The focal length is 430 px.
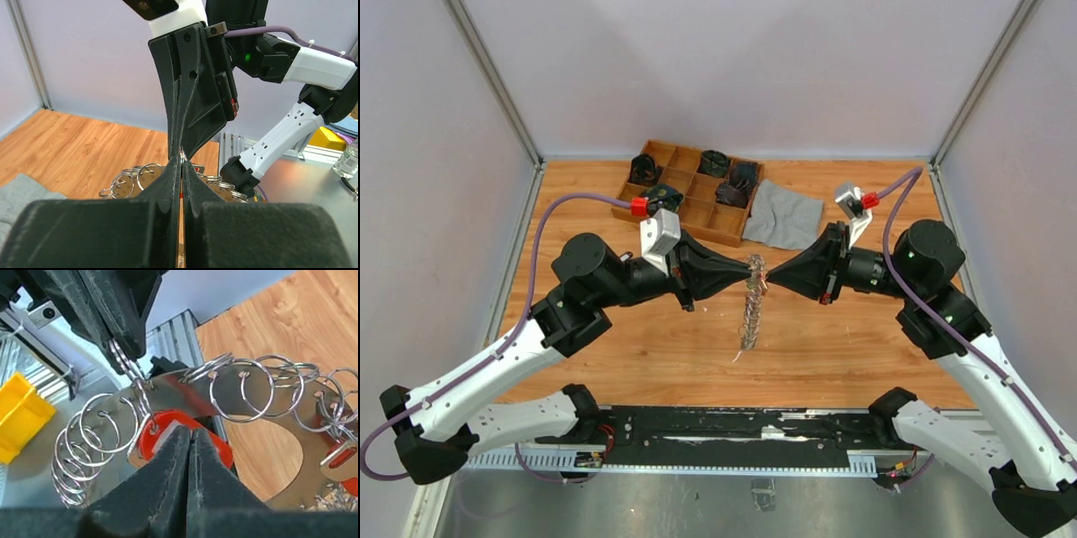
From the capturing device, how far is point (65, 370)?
93.3 centimetres

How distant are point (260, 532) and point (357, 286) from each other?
73.0cm

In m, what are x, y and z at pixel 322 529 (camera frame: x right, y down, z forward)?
(0.011, 0.010, 0.033)

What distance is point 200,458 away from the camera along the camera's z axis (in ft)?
0.368

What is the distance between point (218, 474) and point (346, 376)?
21.34 inches

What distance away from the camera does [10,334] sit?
84.1cm

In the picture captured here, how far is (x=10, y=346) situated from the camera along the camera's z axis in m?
1.266

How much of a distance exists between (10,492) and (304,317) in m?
0.637

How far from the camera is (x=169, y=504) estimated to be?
0.083 m

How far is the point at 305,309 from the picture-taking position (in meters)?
0.707

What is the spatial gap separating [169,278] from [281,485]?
47.9cm

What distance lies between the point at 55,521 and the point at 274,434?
0.584 metres

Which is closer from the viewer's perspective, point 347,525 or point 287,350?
point 347,525

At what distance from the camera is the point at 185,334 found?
84.2cm

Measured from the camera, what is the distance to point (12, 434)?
879mm

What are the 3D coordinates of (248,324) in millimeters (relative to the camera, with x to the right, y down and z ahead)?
(127, -146, 766)

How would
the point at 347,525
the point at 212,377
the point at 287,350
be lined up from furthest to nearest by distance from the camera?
the point at 287,350 > the point at 212,377 > the point at 347,525

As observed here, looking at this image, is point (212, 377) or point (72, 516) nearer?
point (72, 516)

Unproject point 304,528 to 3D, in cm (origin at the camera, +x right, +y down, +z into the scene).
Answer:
(1.0, 1.0, 3.3)

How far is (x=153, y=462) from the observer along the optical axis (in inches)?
4.30

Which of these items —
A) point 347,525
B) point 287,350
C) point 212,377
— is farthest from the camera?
point 287,350

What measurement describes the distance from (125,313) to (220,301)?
0.756 m
